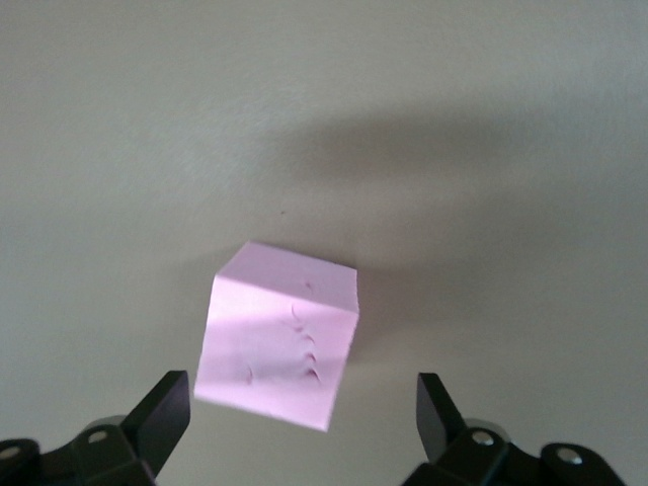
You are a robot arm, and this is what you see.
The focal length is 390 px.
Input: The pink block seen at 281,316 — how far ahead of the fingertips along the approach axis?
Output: About 0.5 cm.
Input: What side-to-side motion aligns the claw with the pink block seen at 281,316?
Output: 0.9 cm to the left.
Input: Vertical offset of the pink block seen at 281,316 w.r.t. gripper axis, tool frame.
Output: 3.3 cm up.
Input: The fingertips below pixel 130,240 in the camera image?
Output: Yes.
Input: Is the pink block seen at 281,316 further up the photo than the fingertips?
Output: Yes.
